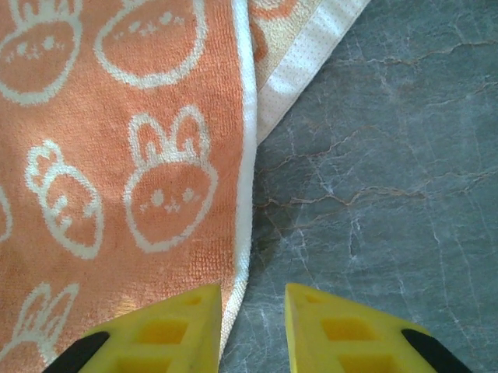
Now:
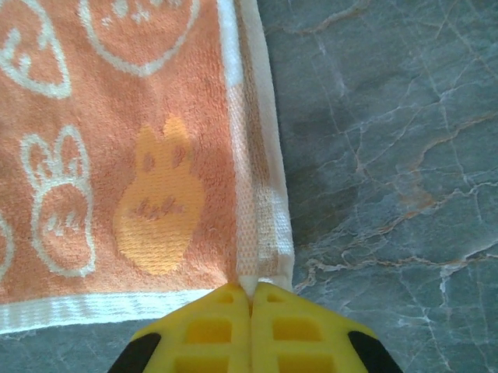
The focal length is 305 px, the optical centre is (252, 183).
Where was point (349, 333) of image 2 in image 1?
on the gripper
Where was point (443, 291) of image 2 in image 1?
out of view
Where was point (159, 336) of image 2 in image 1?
on the gripper
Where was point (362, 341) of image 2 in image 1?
on the gripper
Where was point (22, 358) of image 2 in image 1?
out of view
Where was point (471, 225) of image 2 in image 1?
out of view
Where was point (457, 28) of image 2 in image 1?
out of view
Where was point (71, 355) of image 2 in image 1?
out of view
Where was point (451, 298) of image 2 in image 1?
out of view
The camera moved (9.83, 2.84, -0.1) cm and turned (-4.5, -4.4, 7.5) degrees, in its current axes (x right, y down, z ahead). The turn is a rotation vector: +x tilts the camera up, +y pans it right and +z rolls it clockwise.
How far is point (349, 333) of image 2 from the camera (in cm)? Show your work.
Same point in image 1: it moves with the camera, so can't triangulate
Depth ≈ 6.3 cm
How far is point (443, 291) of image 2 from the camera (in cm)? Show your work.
Same point in image 1: out of view, so can't triangulate
Depth ≈ 11.0 cm
